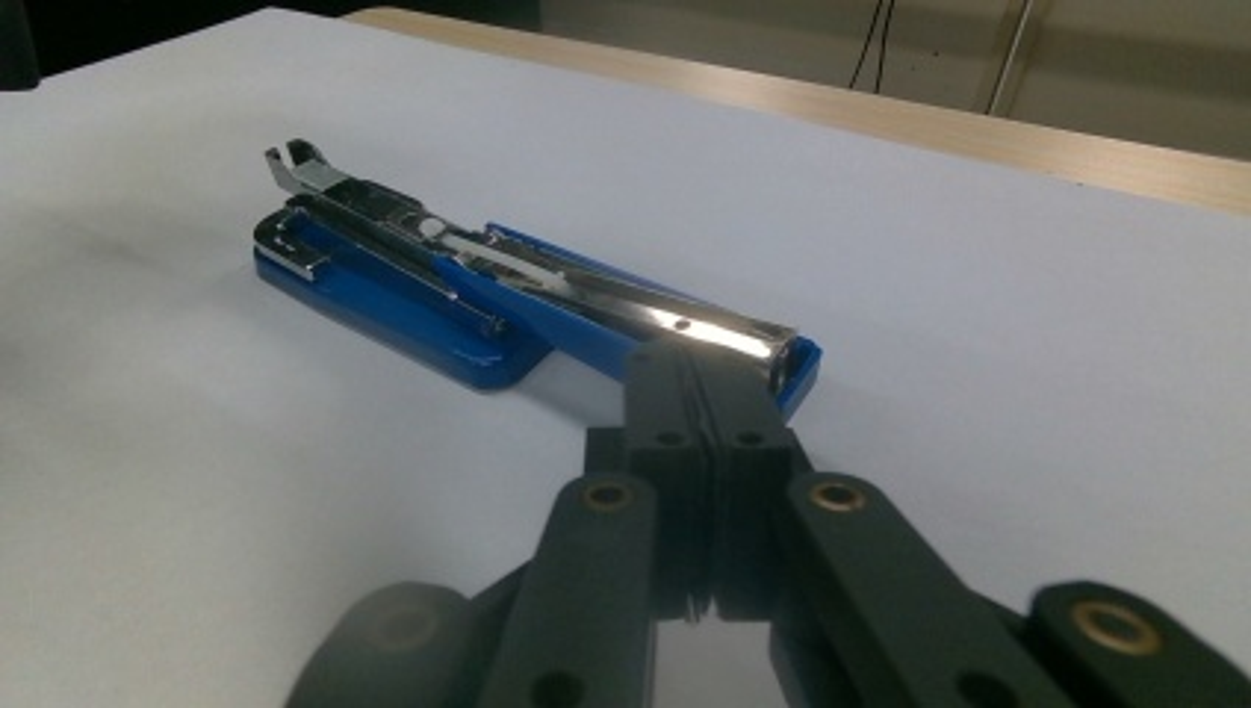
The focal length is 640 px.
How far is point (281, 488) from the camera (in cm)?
17.3
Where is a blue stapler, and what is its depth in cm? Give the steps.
Location: (476, 299)
Opposite edges: (493, 389), (548, 245)
Size in pixels = √((548 - 493)² + (389 - 245)²) = 154 px
Real size ≈ 4.6 cm
Distance from the camera = focal length × real size / size in pixels = 640 × 4.6 / 154 = 19.1 cm
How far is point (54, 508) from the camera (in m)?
0.172
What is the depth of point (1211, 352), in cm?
19.0
